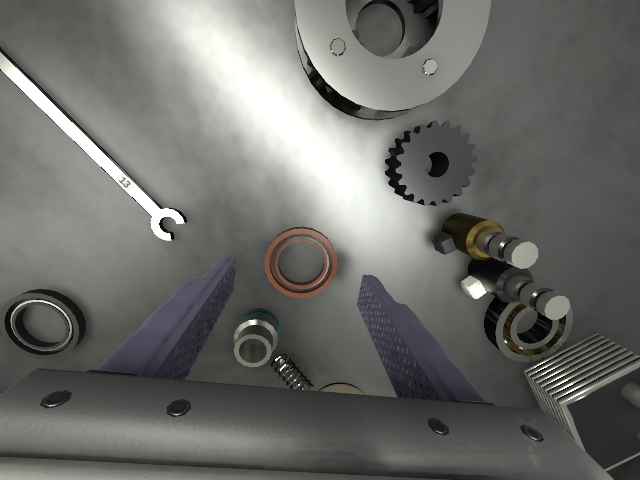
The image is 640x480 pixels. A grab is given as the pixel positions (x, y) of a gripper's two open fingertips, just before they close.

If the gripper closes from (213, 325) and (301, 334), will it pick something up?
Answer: Yes

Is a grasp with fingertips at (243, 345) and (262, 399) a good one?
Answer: No

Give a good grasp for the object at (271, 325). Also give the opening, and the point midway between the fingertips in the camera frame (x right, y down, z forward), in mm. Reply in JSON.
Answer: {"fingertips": [[225, 322], [290, 335]], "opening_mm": 57, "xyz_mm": [-53, 76, 250]}

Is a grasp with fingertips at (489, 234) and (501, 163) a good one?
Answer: No

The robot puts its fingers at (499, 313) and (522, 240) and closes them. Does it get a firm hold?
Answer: No

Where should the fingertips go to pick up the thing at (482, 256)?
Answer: [[480, 270], [486, 214]]

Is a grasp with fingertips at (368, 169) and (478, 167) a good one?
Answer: Yes

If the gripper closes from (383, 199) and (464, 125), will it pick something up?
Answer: Yes

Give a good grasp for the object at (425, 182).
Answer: [[374, 186], [474, 143]]

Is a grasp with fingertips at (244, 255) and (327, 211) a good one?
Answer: No

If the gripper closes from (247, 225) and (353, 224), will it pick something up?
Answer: No

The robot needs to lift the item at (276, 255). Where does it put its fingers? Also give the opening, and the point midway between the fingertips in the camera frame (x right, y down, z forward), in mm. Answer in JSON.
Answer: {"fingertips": [[252, 262], [347, 260]], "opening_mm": 80, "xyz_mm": [-16, 18, 246]}

